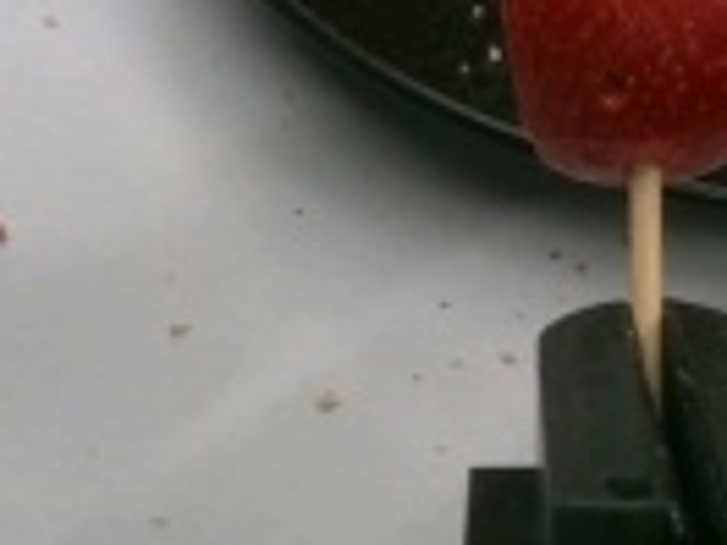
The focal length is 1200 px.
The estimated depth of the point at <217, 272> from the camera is 7.1 inches.
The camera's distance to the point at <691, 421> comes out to 3.3 inches.
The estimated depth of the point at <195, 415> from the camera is 6.5 inches.
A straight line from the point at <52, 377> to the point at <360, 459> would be 1.7 inches long.
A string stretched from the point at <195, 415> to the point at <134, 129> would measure 2.2 inches.
